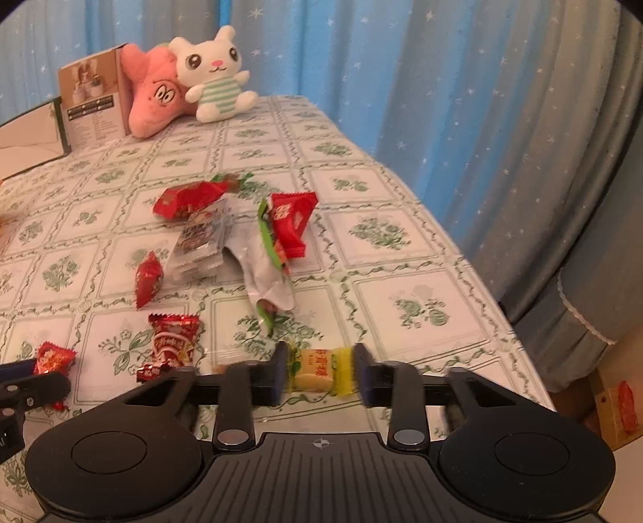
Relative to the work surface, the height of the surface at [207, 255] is twenty-four millimetres.
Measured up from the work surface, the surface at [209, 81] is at seventy-six millimetres.
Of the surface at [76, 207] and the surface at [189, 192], the surface at [76, 207] is lower.
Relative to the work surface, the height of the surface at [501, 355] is zero millimetres.
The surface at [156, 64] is one hundred twenty-three millimetres above the work surface.
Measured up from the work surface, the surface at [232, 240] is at twenty-two millimetres.
